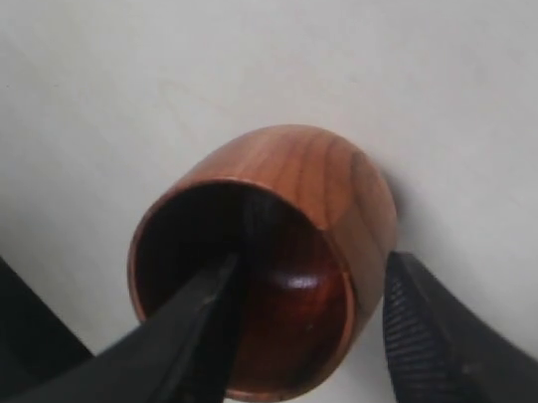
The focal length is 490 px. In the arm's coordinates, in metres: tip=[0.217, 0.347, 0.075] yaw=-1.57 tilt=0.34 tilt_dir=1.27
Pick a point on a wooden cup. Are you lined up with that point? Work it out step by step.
Wooden cup: at (303, 187)
Spot straight below the gripper: (377, 187)
Offset right in the image ~ -0.006 m
Offset up in the image ~ 0.022 m
Image right, in the arm's axes = (cos(yaw), sin(yaw)) = (cos(-1.57), sin(-1.57)) = (0.001, -1.000)
Image up, in the arm's axes = (-sin(yaw), cos(yaw)) = (1.000, 0.001)
Move = offset right * image right + offset up * image up = -0.006 * (0.001, -1.000) + 0.022 * (1.000, 0.001) = (0.022, 0.006) m
Target = tip + move = (0.217, 0.347) + (0.022, 0.006) = (0.239, 0.353) m
Length of the move = sqrt(0.022**2 + 0.006**2) = 0.023 m
Lined up (within 0.02 m)? 0.023 >= 0.02, so no
